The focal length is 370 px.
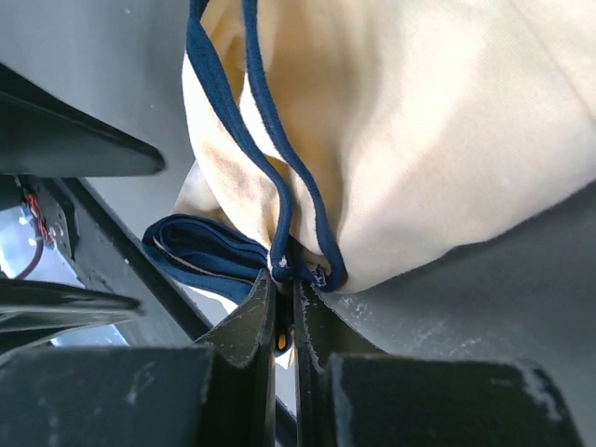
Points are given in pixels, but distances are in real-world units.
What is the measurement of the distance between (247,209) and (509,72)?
8.2 cm

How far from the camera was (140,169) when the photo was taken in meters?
0.16

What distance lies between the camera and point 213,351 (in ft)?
0.11

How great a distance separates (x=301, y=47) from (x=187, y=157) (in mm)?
95

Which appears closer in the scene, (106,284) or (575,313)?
(575,313)

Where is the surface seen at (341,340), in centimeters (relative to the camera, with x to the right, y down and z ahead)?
(0.9, 2.5, 7.9)

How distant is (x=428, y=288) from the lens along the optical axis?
0.12 meters

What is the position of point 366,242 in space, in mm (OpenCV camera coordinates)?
(19, 4, 103)

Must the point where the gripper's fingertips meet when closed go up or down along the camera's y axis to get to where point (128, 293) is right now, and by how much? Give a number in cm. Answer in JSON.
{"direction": "down", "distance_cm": 3.7}

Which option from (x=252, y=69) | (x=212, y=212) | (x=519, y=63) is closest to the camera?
(x=519, y=63)

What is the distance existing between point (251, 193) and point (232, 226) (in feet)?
0.09

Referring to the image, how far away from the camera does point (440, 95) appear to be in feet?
0.26

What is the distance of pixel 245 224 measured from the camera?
0.413 ft

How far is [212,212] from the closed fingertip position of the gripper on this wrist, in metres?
0.04

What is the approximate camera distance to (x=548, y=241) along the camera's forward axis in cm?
8.7

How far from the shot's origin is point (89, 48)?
193mm

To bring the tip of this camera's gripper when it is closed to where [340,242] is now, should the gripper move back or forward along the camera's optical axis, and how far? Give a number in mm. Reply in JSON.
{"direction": "back", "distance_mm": 42}

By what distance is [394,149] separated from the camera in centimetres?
8.9

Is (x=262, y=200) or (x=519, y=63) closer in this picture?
(x=519, y=63)

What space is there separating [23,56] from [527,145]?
32.3 cm

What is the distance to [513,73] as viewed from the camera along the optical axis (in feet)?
0.23

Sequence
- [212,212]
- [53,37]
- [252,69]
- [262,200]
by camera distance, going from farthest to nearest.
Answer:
[53,37], [212,212], [262,200], [252,69]

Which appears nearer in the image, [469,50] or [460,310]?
[469,50]

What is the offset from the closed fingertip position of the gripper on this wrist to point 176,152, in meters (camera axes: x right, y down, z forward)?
(-0.056, -0.057, 0.029)

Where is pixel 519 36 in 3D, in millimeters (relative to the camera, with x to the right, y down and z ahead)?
(43, -37, 69)
